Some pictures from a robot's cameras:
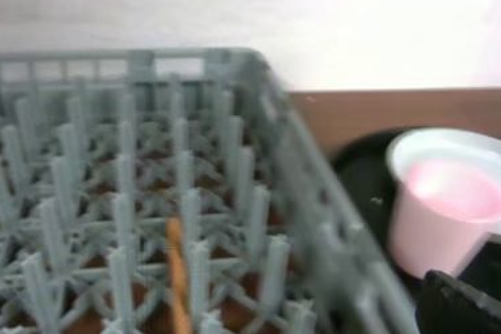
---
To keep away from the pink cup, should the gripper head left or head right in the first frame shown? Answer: Left
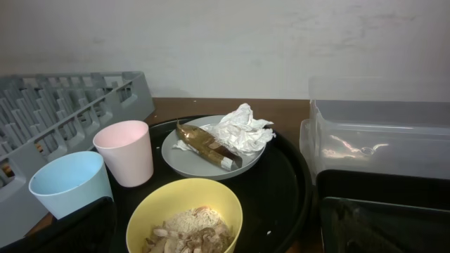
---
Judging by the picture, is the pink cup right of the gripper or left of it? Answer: Left
